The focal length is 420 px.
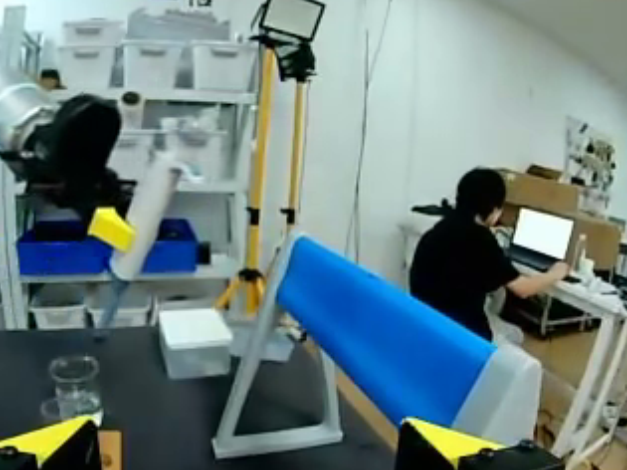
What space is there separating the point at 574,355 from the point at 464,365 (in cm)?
314.1

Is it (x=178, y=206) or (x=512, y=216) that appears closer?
(x=178, y=206)

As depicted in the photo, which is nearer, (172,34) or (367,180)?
(172,34)

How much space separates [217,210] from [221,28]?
3.598ft

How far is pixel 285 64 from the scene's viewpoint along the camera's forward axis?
2077 millimetres

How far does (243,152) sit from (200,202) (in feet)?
1.317

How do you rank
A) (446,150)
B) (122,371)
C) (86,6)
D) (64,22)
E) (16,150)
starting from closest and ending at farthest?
1. (16,150)
2. (122,371)
3. (64,22)
4. (86,6)
5. (446,150)

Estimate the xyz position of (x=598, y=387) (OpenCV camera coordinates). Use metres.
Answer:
(1.909, 0.909, 2.154)

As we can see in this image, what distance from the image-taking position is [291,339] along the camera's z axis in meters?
0.724

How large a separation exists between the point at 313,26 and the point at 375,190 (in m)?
1.326

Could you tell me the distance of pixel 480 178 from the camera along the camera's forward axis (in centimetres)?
158.2

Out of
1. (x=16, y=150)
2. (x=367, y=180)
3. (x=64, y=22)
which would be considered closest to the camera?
(x=16, y=150)

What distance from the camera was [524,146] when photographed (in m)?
3.370

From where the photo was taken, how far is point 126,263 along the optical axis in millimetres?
337

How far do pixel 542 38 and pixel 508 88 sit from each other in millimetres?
845

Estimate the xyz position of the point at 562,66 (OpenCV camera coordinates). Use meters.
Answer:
(2.550, -1.721, 3.457)

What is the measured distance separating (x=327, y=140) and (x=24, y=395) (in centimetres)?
236.4

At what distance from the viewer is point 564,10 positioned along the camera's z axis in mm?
2688

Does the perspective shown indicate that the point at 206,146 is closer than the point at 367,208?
Yes

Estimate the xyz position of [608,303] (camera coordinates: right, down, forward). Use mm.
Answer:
(1170, 227, 1336)

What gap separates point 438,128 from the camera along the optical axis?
296.8 centimetres

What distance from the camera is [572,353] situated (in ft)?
8.546

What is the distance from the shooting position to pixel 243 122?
2.210m
